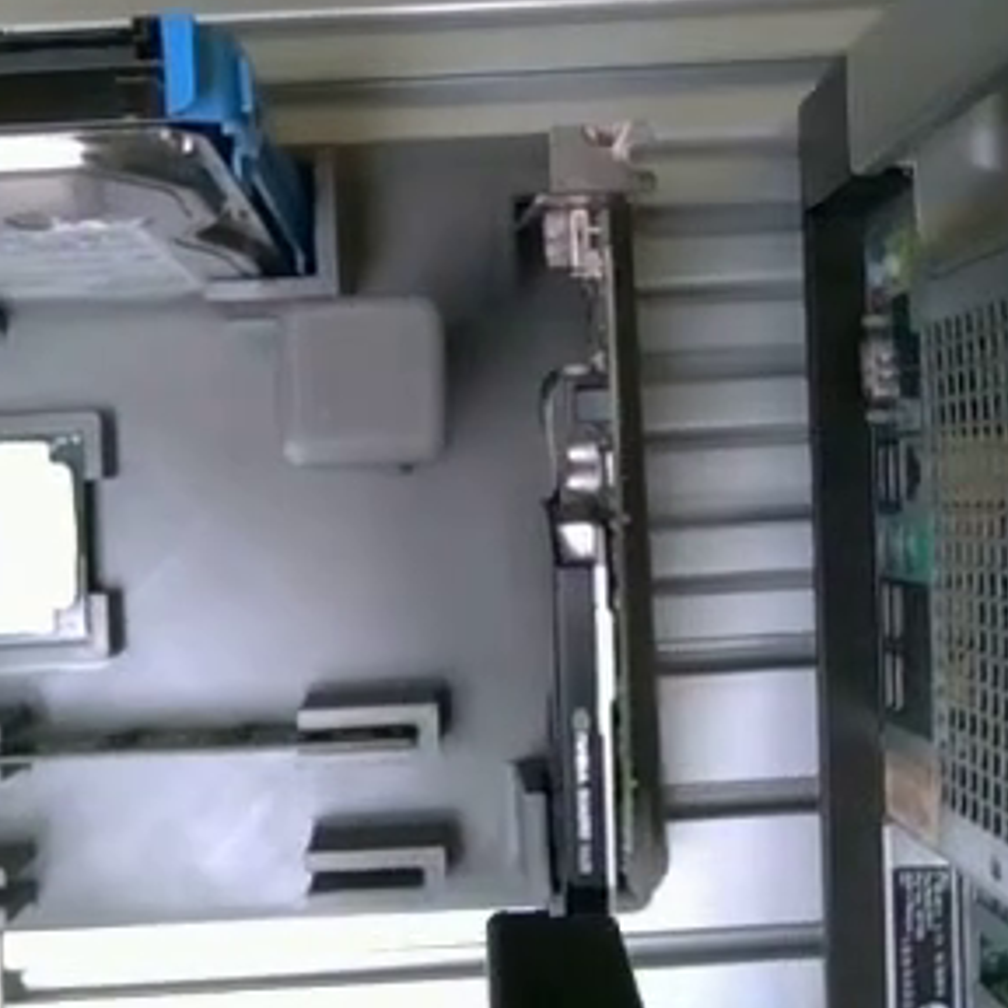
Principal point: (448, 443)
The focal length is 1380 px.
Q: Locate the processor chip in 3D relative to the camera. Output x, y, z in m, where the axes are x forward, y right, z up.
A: [0.357, -0.116, -0.024]
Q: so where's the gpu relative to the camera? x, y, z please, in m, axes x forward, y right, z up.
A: [0.293, 0.031, -0.023]
